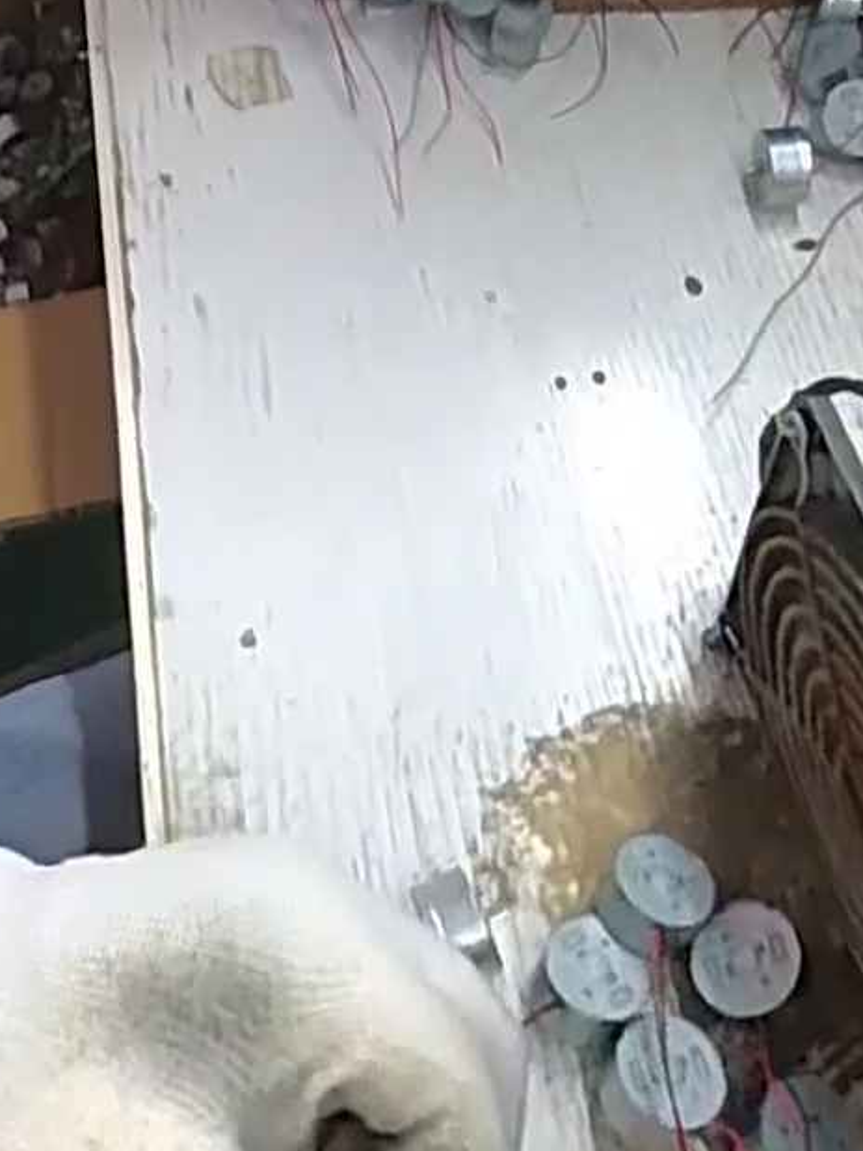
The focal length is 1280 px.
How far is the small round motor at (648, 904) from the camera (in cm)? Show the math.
Endpoints: (691, 850), (619, 943)
Actual size ≈ 2.7 cm
Size in pixels = √((691 − 619)² + (943 − 850)²) = 118 px
Depth = focal length × actual size ÷ size in pixels = 1280 × 2.7 ÷ 118 = 29.3 cm
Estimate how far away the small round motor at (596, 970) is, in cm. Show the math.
Endpoints: (551, 933), (638, 1016)
Actual size ≈ 2.7 cm
Size in pixels = √((638 − 551)² + (1016 − 933)²) = 120 px
Depth = focal length × actual size ÷ size in pixels = 1280 × 2.7 ÷ 120 = 28.8 cm
